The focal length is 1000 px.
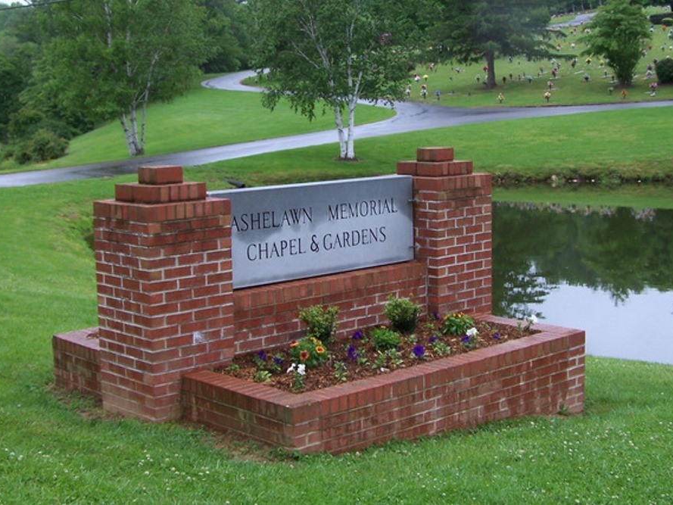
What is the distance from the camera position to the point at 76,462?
5.72 metres

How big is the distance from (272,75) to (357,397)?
26.8m

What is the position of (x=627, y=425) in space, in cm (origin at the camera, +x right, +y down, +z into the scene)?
(208, 124, 717)

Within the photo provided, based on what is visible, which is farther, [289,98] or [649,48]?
[649,48]

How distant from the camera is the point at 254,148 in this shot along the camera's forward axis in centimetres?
3853

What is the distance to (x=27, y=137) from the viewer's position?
55.3 m

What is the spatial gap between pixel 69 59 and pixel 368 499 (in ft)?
111

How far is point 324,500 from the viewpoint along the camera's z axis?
5336mm

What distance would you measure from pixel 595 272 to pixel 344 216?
43.0ft

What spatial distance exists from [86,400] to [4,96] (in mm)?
71156

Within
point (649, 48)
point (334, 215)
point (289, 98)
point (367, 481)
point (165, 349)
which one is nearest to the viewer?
point (367, 481)

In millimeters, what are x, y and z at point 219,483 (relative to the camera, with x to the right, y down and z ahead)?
(-654, 1287, 5573)

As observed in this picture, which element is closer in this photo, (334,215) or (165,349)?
(165,349)

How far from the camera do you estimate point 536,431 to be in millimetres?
7139

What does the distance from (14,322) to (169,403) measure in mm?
4319

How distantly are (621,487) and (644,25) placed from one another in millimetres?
50696

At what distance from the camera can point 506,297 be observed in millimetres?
17553

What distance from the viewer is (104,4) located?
122 feet

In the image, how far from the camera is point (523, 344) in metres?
7.78

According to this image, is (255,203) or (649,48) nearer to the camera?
(255,203)

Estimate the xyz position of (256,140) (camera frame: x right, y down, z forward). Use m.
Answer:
(-3.50, -4.89, 43.65)

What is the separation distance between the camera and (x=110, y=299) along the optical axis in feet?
23.5

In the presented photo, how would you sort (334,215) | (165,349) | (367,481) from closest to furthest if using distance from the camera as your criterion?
1. (367,481)
2. (165,349)
3. (334,215)
